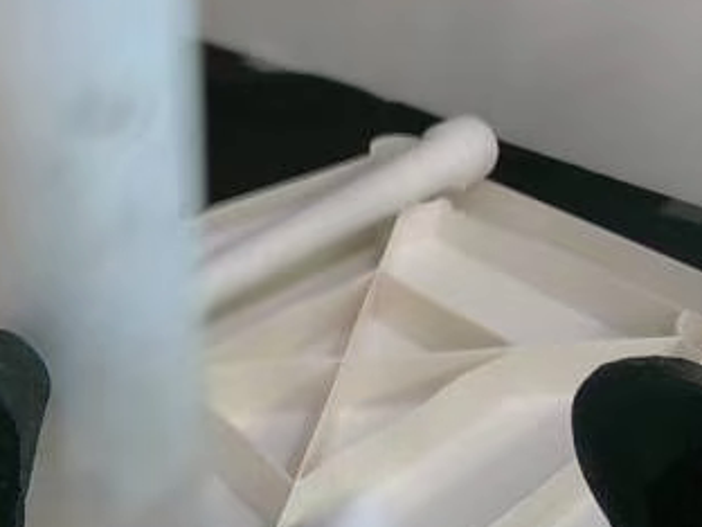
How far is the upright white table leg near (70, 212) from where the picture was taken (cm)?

9.9cm.

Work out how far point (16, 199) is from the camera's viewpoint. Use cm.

9.9cm.

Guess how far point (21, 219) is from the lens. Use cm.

9.9cm.

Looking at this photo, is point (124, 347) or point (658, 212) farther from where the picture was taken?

Point (658, 212).

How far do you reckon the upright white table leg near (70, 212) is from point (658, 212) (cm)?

68.5cm.

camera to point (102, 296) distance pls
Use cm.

10.3cm.

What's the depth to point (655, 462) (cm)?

8.9cm.

